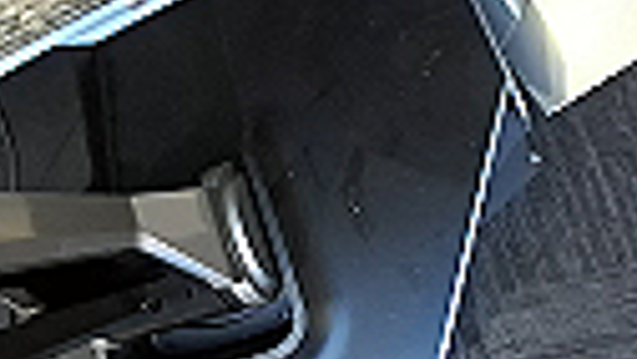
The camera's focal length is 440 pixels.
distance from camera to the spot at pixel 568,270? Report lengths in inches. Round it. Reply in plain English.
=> Looks like 25 inches.
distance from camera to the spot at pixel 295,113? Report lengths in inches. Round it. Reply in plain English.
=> Looks like 17 inches.
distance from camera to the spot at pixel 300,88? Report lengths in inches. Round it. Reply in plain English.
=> Looks like 17 inches.
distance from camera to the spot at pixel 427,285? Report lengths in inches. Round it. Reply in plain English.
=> Looks like 15 inches.
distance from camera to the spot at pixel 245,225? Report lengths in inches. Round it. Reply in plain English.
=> Looks like 13 inches.
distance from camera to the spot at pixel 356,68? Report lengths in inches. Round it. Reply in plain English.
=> Looks like 17 inches.
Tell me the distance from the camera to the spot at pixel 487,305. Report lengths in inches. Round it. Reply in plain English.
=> It's roughly 26 inches from the lens.
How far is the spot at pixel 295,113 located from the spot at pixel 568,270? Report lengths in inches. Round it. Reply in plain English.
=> Roughly 18 inches in a straight line.
